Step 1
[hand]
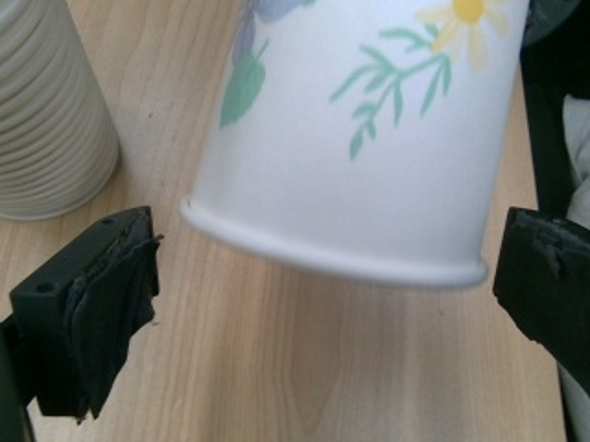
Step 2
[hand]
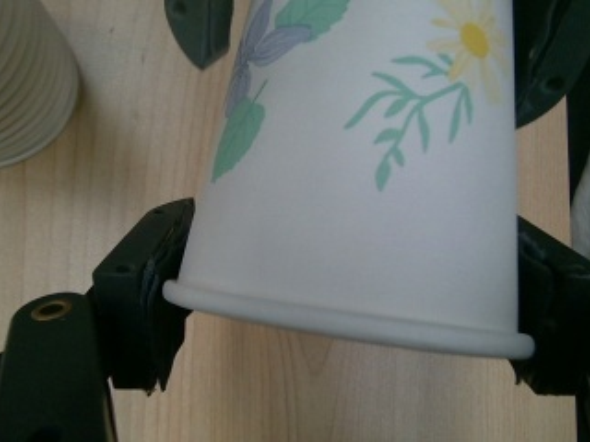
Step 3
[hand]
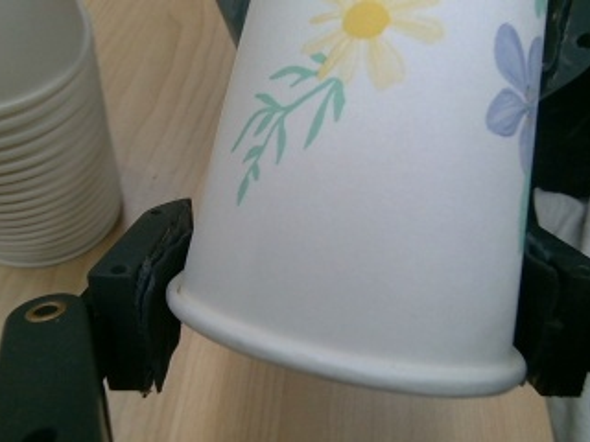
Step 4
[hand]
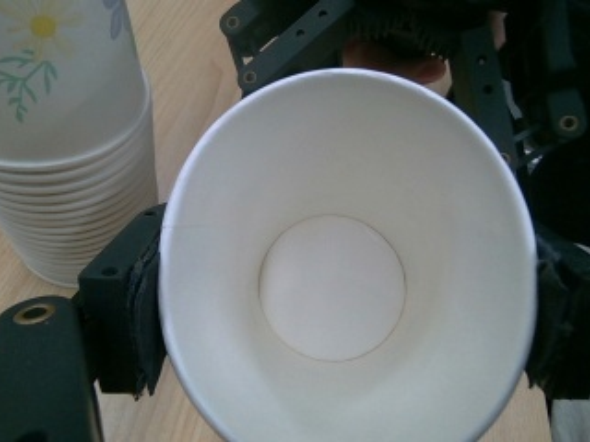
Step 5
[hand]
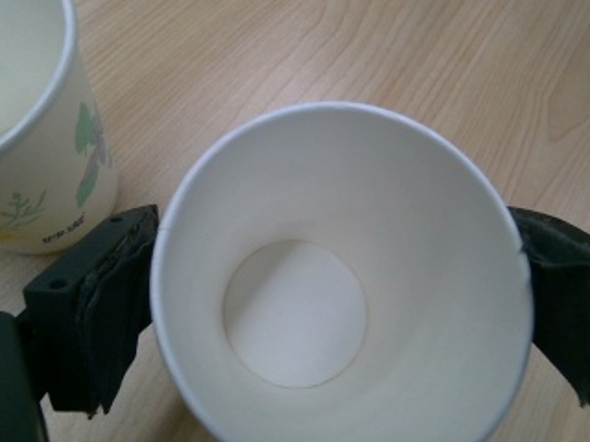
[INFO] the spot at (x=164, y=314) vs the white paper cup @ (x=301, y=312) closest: The spot at (x=164, y=314).
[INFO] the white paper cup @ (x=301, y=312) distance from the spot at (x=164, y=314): 3.1 inches.
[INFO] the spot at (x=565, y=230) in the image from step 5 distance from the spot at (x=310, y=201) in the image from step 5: 2.4 inches.
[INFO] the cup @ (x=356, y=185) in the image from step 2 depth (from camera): 2.1 inches.
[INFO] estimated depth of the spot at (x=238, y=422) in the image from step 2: 6.3 inches.
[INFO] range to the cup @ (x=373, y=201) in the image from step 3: 2.4 inches.
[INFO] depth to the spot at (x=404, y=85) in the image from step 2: 2.2 inches.
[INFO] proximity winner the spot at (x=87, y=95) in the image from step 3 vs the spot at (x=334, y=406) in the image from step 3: The spot at (x=87, y=95) in the image from step 3.
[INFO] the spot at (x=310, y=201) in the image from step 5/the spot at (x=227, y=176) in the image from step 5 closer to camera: The spot at (x=227, y=176) in the image from step 5.
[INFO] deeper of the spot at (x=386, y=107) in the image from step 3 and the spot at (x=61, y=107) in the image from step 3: The spot at (x=61, y=107) in the image from step 3.
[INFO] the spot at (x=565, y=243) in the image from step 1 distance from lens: 3.2 inches.
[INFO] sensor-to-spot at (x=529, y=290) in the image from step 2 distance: 2.8 inches.
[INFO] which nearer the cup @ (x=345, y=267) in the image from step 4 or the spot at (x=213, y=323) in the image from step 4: The spot at (x=213, y=323) in the image from step 4.
